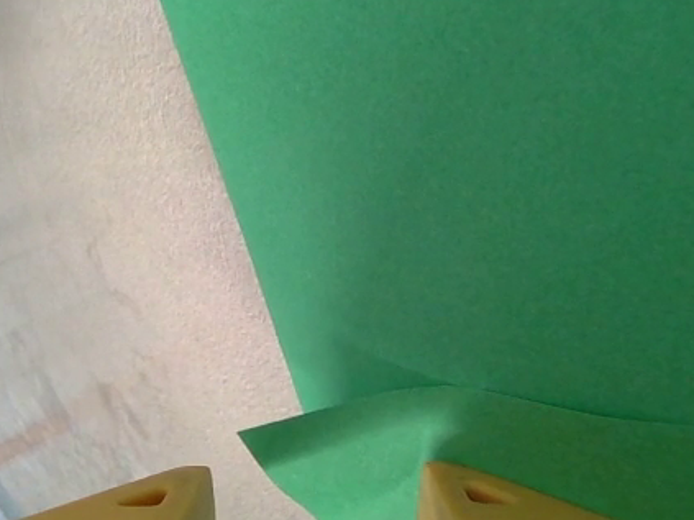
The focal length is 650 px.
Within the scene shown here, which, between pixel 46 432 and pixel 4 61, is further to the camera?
pixel 46 432

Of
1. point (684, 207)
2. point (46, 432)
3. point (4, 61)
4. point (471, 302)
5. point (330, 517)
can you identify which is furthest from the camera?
point (46, 432)

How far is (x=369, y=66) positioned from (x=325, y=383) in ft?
0.176

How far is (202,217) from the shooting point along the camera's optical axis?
0.380 ft

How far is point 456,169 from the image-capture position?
7.2cm

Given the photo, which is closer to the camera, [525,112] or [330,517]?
[525,112]

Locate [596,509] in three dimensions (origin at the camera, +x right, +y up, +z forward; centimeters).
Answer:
(2.8, -2.8, 7.5)

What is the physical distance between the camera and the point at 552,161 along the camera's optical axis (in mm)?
63

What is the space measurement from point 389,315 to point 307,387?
0.098 feet

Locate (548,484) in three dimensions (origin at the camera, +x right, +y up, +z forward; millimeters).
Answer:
(24, -26, 77)

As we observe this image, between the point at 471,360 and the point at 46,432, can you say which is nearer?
the point at 471,360

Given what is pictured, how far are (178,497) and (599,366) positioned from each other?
0.051 meters

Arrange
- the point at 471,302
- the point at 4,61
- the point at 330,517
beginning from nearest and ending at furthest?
the point at 471,302 → the point at 330,517 → the point at 4,61

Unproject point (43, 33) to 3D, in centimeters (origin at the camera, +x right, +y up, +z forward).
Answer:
(-6.6, 4.9, 13.7)

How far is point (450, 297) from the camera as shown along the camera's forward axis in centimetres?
7.9

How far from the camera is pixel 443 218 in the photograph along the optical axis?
0.076 m

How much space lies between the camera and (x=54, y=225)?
0.178m

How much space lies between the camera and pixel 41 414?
0.293 m

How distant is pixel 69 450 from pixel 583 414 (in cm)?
26.4

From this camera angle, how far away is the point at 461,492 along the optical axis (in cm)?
8.2

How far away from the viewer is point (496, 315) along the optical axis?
0.247 feet

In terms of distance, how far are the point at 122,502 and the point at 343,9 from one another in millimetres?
65

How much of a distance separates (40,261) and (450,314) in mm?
165
